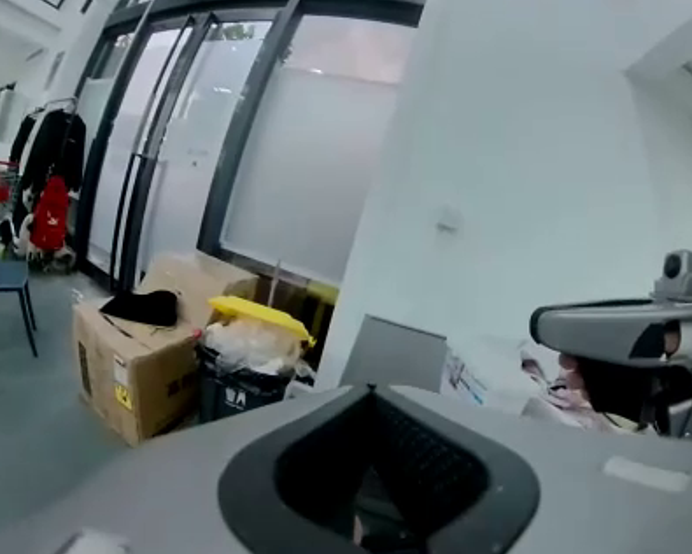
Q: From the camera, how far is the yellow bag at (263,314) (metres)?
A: Roughly 0.90 meters
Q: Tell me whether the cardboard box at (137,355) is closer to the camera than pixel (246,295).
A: Yes
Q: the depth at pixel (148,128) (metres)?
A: Roughly 1.60 meters
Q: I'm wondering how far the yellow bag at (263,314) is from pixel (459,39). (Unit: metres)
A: Roughly 1.52 meters
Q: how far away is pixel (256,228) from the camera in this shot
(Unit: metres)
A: Roughly 1.59 meters
